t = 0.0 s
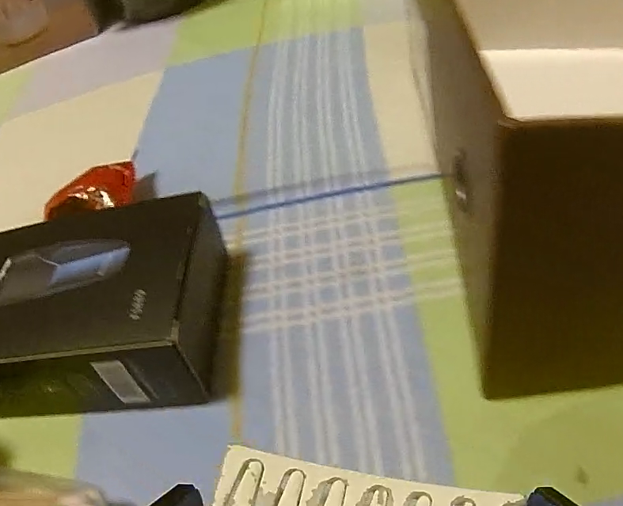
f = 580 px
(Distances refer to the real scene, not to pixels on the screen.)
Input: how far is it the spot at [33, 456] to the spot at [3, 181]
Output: about 22.1cm
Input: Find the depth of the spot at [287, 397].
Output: about 21.9cm
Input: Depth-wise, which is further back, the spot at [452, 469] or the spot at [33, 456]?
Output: the spot at [33, 456]
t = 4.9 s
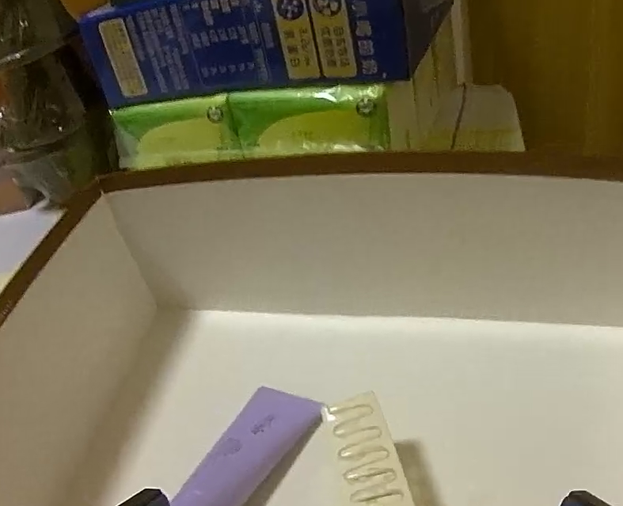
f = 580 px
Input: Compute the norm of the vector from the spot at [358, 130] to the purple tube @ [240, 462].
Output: about 26.0cm
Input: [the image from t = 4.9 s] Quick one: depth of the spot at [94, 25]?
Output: about 46.3cm
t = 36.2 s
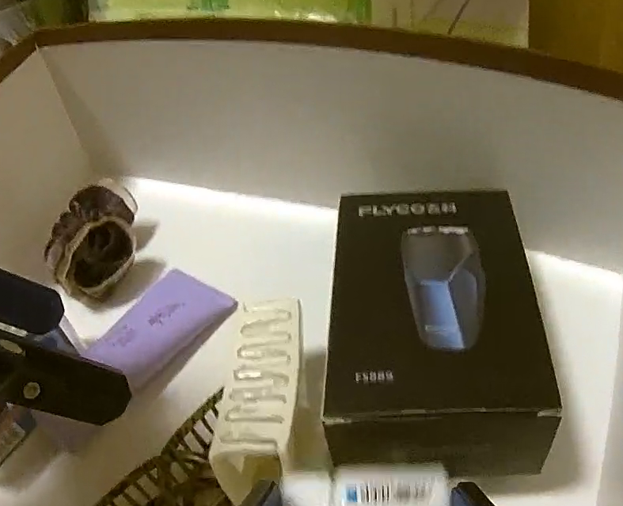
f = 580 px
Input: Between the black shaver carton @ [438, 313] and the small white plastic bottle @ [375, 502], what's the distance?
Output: about 10.0cm
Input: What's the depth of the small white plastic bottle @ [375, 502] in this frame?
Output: about 12.3cm
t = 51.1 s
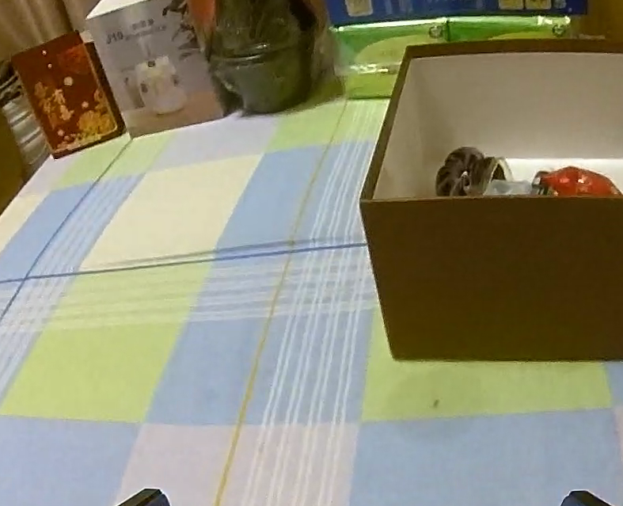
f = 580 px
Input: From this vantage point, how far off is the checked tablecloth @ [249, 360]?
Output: about 39.3cm
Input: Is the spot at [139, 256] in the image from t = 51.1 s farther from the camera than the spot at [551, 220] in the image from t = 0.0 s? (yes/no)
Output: yes
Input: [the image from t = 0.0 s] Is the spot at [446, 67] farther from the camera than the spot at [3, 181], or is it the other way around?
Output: the spot at [3, 181]
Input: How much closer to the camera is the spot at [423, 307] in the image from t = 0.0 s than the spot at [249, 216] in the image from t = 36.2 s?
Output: 10.1cm
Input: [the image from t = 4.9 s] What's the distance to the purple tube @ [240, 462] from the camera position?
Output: about 28.4cm
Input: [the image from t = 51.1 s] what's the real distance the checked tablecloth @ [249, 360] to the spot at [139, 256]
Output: about 19.7cm
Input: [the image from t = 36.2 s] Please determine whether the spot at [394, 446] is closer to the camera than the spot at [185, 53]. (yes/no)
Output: yes
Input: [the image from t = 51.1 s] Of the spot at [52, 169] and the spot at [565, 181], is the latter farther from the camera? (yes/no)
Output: no
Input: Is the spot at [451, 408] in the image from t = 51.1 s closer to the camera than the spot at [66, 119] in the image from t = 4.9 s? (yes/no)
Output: yes
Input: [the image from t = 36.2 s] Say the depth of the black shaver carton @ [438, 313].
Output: about 21.1cm
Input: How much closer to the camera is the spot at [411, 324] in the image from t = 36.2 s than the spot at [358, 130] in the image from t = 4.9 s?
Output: 22.9cm
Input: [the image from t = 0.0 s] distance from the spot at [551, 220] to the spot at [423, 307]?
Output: about 10.6cm
